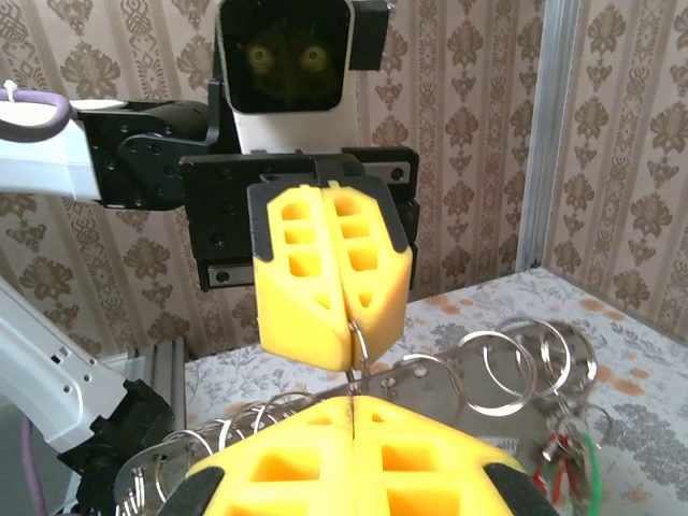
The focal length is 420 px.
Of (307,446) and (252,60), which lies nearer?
(307,446)

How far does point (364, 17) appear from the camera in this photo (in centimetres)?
14.0

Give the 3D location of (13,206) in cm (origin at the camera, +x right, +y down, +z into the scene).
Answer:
(-45.5, -6.9, 56.6)

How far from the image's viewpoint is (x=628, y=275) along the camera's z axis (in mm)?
729

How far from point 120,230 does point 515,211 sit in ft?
2.42

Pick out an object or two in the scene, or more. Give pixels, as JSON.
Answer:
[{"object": "keyring", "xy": [362, 342]}]

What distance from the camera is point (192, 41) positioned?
0.56 meters

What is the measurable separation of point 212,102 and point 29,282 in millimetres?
561

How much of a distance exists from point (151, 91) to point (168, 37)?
0.247 feet

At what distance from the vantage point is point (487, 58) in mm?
721

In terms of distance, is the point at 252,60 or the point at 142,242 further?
the point at 142,242

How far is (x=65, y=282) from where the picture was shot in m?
0.63

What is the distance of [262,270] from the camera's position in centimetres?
12.4

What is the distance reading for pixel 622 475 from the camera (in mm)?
443

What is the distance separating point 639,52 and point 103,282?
89.3 cm

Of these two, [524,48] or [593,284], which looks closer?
[524,48]

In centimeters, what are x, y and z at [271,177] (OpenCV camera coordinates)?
(-3.0, -3.2, 16.6)

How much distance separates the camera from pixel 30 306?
348 millimetres
